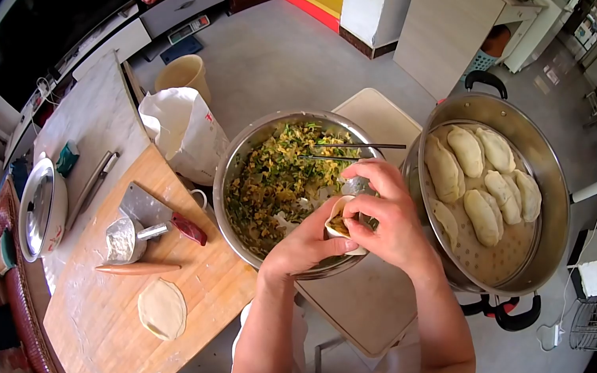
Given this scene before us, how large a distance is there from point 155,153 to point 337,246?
0.544 m

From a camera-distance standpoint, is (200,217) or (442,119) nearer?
(442,119)

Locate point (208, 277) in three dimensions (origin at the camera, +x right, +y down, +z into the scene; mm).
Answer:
(-193, 189, 462)

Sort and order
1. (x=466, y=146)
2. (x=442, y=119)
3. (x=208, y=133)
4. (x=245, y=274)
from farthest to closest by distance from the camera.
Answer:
1. (x=208, y=133)
2. (x=245, y=274)
3. (x=442, y=119)
4. (x=466, y=146)

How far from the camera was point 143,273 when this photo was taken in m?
0.440

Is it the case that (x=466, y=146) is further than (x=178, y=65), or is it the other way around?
(x=178, y=65)

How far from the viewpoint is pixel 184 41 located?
4.595 ft

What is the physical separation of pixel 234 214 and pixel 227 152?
122 mm

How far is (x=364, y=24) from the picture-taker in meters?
1.077

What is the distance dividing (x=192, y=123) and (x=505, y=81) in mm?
2102

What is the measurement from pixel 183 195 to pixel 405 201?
1.566 feet

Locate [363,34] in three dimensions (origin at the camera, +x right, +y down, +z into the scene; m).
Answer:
(0.342, -0.856, 1.136)

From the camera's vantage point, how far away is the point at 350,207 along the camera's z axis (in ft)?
0.954

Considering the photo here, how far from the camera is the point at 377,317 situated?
44.5 cm

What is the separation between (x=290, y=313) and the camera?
0.321m

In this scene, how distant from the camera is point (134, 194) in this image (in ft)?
1.752

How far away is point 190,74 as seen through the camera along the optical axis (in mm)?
1042

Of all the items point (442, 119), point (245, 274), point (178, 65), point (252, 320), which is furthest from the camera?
point (178, 65)

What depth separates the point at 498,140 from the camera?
1.096 ft

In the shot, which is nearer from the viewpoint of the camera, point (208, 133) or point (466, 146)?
point (466, 146)

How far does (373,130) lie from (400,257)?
388 mm

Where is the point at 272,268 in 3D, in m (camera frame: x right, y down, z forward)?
(-0.035, 0.107, 0.305)

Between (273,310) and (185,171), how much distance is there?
0.566 metres
